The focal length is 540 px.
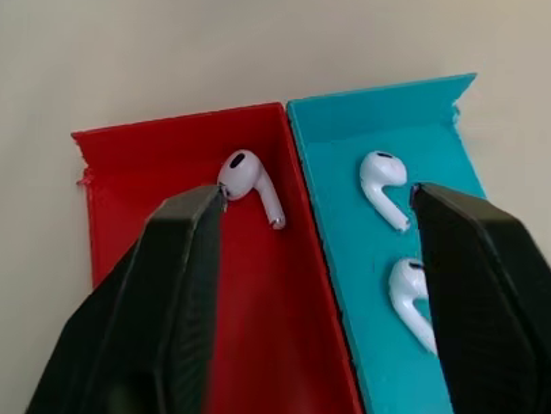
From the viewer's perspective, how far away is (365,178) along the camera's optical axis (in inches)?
8.27

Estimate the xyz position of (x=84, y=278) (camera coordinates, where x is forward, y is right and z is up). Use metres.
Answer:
(0.202, -0.071, -0.026)

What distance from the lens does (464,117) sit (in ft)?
0.78

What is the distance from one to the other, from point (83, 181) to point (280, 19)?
12.0cm

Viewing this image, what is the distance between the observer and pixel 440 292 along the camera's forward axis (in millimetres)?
89

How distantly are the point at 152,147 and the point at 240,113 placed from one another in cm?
3.6

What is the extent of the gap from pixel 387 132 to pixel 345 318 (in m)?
0.09

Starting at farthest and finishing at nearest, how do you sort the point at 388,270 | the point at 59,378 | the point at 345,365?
the point at 388,270 > the point at 345,365 > the point at 59,378

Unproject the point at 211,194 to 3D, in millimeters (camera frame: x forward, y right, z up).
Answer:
(93, -11, 2)

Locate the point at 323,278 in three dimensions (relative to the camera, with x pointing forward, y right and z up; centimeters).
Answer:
(17.8, 1.6, -2.3)

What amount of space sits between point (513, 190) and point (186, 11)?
0.556 feet

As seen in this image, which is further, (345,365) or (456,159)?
(456,159)

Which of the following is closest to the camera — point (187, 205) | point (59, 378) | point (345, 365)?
point (59, 378)

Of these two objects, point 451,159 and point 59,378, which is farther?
point 451,159

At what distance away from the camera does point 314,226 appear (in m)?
0.19

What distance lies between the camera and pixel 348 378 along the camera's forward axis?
16.2 centimetres

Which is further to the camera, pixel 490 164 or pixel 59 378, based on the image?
pixel 490 164

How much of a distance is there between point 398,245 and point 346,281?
26mm

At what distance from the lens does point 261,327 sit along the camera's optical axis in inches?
7.49

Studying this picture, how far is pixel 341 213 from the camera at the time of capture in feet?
0.69

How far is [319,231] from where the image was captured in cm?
19.6

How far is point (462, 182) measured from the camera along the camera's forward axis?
0.731 feet
